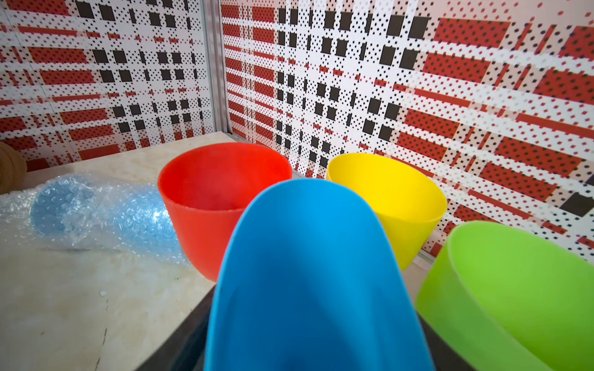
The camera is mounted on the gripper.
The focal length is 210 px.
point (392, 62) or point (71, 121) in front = point (392, 62)
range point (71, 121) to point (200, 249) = 51.8cm
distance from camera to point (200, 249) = 12.8cm
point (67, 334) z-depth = 19.4cm
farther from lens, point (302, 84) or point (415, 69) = point (302, 84)
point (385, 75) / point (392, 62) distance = 1.8cm
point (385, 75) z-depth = 31.6cm
